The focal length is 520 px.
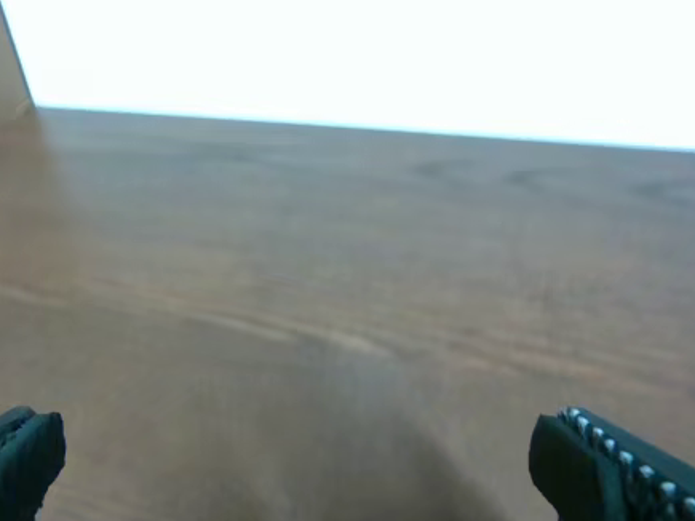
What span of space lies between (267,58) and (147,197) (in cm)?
22.8

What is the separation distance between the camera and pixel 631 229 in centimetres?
43.4

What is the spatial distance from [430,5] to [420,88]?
0.085m

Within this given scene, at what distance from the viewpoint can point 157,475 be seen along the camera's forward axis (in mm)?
246

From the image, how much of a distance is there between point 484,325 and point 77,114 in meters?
0.567

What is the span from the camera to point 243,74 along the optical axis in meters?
0.594

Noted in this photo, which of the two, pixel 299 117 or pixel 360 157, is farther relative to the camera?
pixel 299 117

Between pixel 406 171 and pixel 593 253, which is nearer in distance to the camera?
pixel 593 253

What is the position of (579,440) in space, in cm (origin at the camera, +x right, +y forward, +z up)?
(3.9, 9.1, -3.0)

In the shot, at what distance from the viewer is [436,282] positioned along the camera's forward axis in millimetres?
373

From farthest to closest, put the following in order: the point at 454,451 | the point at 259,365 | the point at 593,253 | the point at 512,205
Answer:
the point at 512,205 > the point at 593,253 > the point at 259,365 > the point at 454,451

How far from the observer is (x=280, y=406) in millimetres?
281

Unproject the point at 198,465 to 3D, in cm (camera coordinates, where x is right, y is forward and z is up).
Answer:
(-7.4, 25.1, -10.1)

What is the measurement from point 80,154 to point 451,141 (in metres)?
0.400

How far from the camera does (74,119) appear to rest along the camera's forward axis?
2.014 feet

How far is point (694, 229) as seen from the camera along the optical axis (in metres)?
0.436

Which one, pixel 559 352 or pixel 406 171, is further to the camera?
pixel 406 171

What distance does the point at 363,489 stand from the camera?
24.6 cm

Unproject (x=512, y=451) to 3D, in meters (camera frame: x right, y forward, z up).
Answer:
(0.081, 0.266, -0.095)

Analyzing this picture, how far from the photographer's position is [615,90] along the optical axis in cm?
55.0

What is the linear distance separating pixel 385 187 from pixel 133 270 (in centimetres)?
23.4

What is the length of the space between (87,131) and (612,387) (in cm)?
57.7

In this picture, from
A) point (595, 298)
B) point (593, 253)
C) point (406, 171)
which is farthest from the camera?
point (406, 171)
